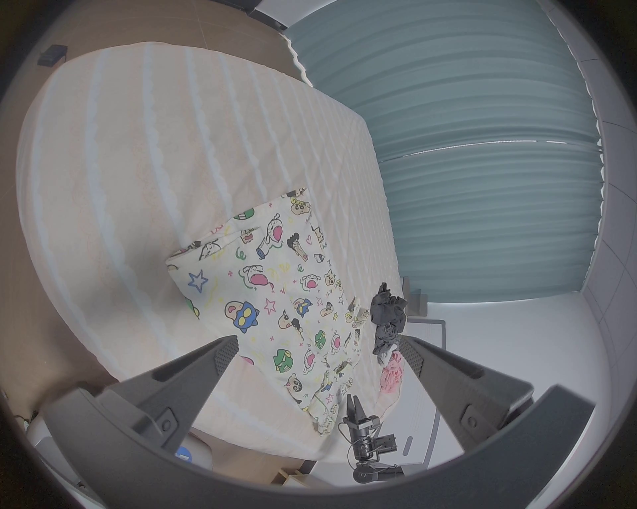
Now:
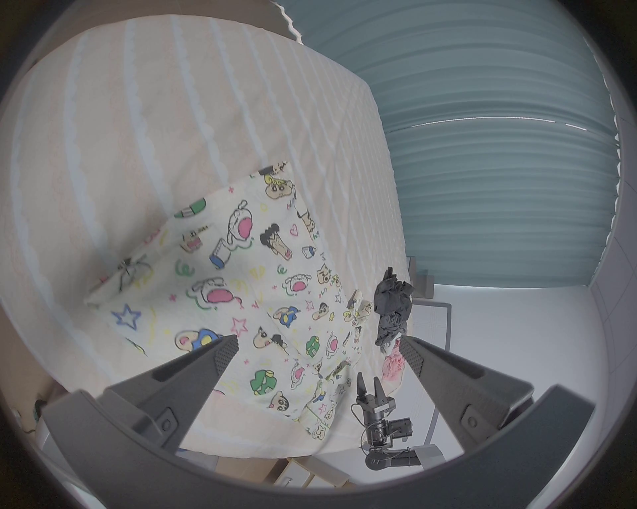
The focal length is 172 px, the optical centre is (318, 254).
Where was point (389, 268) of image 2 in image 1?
[383, 284]
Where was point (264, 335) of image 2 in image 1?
[286, 318]
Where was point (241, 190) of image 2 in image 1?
[276, 205]
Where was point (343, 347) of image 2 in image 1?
[345, 347]
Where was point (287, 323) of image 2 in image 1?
[301, 313]
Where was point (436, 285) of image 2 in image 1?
[430, 304]
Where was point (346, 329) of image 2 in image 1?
[347, 330]
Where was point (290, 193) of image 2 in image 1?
[308, 211]
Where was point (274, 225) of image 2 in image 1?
[296, 234]
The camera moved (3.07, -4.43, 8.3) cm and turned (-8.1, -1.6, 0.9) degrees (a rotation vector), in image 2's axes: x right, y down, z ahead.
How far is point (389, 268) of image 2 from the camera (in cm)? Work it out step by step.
Match in image 1: (383, 284)
Lens distortion: small
Corrected for the turn = (383, 284) rotated by (8.1, 1.6, -0.9) degrees = (388, 259)
Parallax in y = 259 - 268 = -9 px, too small to triangulate
Estimated depth ≈ 86.5 cm
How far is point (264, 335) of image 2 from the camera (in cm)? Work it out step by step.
Match in image 1: (286, 318)
Lens distortion: too large to triangulate
Estimated depth ≈ 22.9 cm
